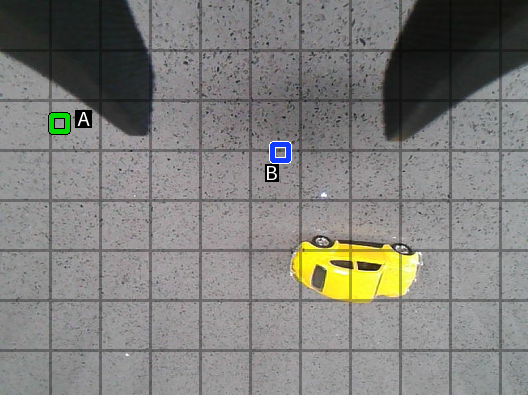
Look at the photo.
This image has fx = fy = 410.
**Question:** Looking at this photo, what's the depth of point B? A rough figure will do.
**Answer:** Estimated at 309 mm.

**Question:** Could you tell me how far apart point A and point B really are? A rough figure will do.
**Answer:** ~165 mm

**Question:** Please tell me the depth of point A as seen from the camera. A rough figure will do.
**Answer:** Depth: 302 mm.

